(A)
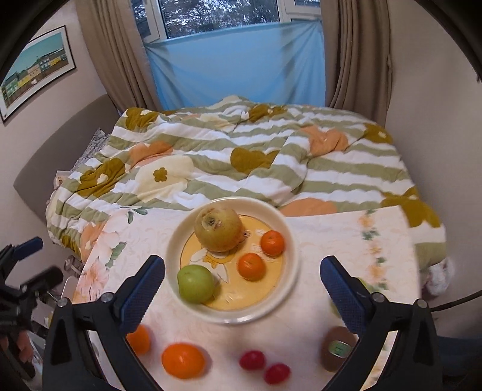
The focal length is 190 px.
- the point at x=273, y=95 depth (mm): 1199
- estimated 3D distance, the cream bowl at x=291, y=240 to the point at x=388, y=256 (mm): 181
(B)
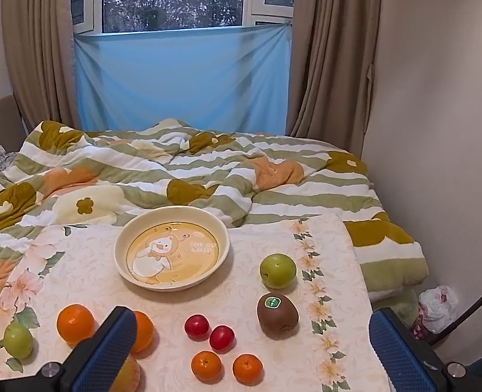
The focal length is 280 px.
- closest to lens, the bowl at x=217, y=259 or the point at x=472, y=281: bowl at x=217, y=259
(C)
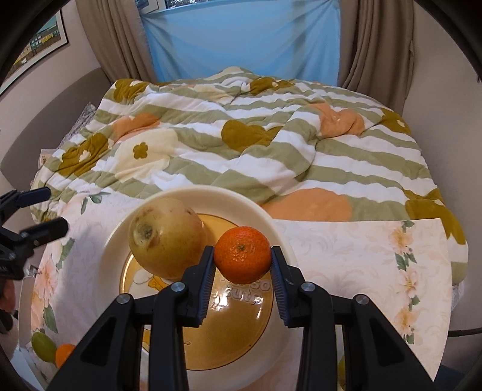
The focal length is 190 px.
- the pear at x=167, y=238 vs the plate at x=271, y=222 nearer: pear
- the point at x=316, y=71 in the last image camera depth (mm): 925
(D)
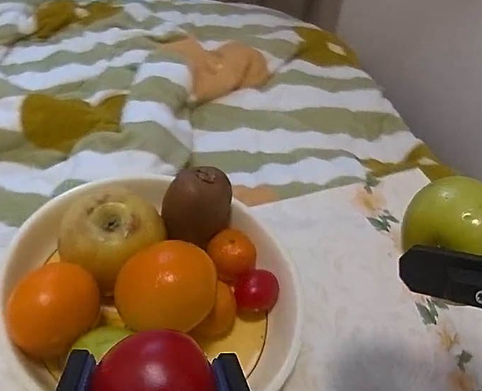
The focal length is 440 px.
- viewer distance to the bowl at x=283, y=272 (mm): 305
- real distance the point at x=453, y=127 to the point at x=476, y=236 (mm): 950
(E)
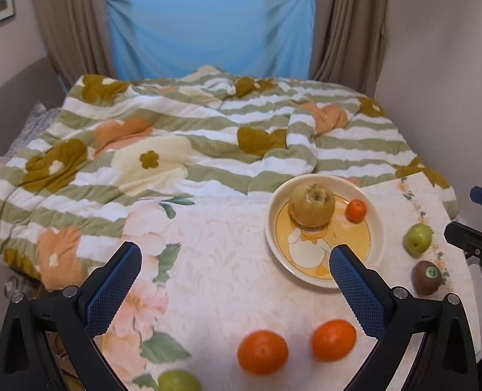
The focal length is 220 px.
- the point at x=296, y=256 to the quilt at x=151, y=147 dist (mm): 584
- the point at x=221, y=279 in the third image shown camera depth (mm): 161
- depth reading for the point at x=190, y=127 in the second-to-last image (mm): 753
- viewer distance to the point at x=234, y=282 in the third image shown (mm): 104
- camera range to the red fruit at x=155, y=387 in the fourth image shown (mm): 96
